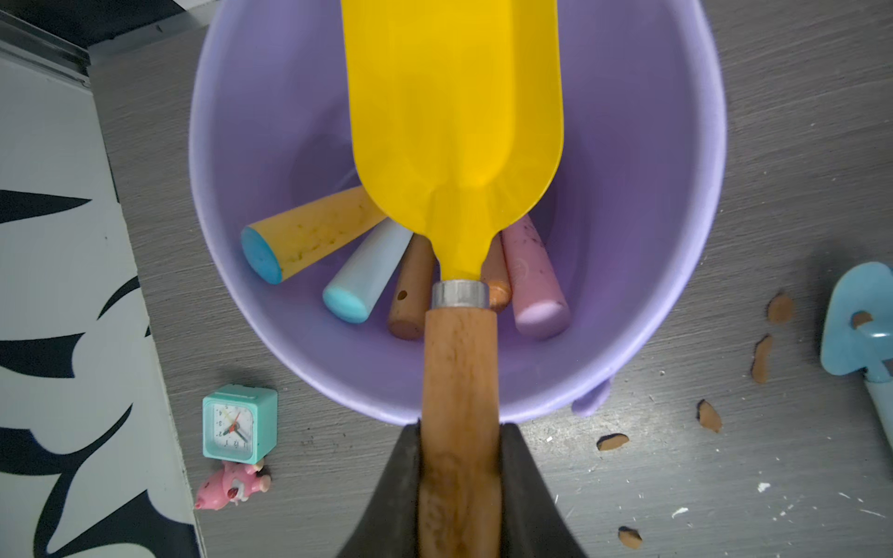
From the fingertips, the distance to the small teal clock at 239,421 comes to 31.2 cm.
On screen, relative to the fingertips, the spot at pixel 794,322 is higher.
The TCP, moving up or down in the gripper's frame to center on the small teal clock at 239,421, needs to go 17.6 cm down.
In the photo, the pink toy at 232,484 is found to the left of the gripper.
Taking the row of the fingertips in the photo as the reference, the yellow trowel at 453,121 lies above it.
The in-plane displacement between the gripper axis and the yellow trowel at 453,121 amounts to 0.1 cm to the left and 8.2 cm up.
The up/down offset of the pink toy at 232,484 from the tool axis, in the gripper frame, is 23.7 cm down.
